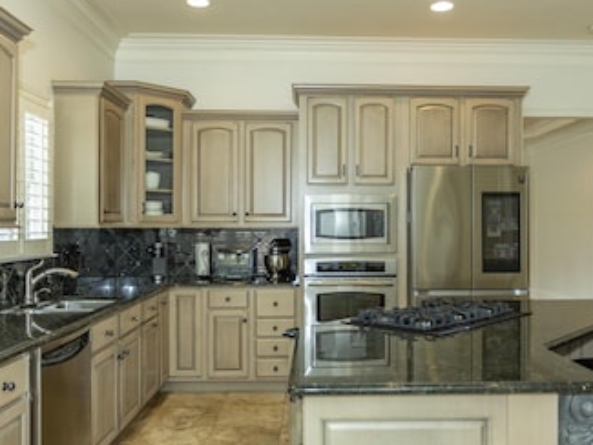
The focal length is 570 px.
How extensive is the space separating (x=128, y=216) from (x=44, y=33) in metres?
1.35

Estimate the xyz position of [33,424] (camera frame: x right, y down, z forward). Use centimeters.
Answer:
(-103, 80, 232)

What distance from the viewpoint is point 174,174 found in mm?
4619

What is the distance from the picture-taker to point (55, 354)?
8.16 feet

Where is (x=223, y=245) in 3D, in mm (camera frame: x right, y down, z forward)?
(-623, 201, 5014)

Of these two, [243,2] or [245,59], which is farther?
[245,59]

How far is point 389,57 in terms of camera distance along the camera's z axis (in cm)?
494

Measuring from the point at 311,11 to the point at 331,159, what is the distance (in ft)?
3.62

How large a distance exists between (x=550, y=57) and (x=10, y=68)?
4.26 metres

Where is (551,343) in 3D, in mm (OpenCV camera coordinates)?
(974, 462, 2092)

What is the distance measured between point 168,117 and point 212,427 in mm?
2374

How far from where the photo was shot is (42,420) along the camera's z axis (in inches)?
93.1

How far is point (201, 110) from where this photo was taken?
190 inches

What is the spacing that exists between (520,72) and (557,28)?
0.51 m

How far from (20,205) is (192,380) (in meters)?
2.11

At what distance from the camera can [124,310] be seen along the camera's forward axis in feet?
11.3

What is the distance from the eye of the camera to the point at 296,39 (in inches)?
193

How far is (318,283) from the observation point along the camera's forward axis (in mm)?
4370

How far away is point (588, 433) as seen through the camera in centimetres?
166

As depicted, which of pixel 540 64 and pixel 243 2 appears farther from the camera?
pixel 540 64
